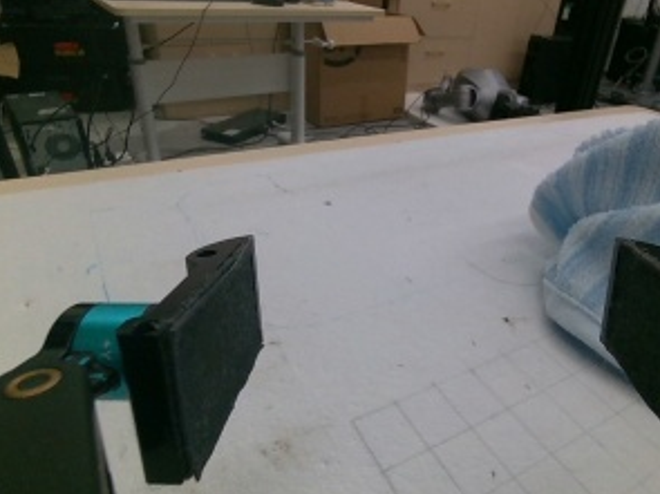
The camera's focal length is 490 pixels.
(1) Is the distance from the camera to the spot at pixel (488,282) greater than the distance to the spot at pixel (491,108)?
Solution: No
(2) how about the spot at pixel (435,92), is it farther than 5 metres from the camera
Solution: No
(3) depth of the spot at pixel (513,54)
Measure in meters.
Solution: 3.10
